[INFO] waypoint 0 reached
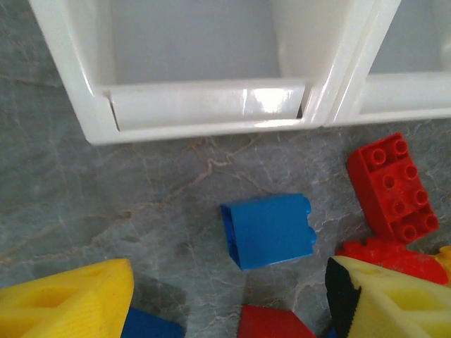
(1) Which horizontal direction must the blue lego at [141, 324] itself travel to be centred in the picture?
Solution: right
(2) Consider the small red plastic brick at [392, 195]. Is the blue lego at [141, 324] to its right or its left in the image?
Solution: left
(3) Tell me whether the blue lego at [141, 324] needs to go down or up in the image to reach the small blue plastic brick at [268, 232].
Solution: up
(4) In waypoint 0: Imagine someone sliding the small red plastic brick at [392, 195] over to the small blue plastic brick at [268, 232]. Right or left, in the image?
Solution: left
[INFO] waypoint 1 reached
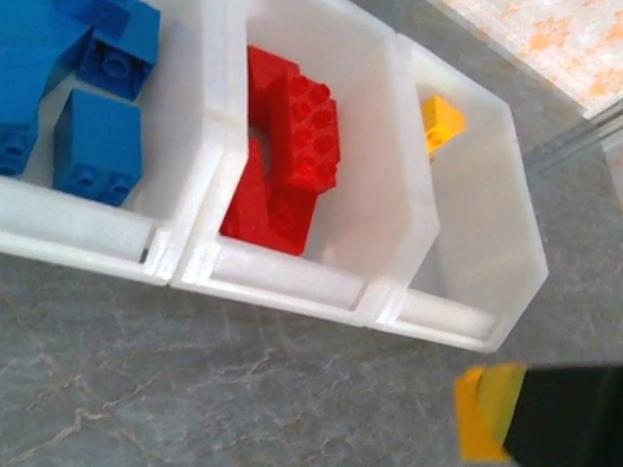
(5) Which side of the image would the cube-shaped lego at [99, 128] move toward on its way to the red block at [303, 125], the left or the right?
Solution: right
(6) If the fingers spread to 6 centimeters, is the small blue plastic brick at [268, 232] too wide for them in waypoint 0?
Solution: no
